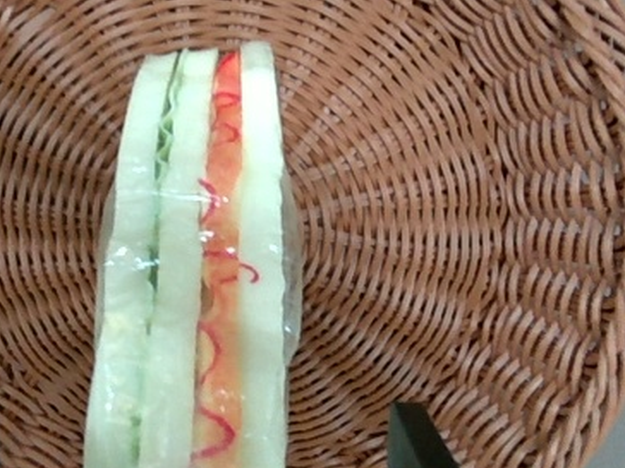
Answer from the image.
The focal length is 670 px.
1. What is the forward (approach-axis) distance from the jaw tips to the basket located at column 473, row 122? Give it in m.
Roughly 0.097 m
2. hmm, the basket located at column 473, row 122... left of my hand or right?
Right
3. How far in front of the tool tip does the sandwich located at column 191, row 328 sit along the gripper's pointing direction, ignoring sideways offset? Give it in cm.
Roughly 1.0 cm
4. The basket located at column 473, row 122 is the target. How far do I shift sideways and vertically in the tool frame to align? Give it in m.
Right by 0.097 m / up by 0.066 m
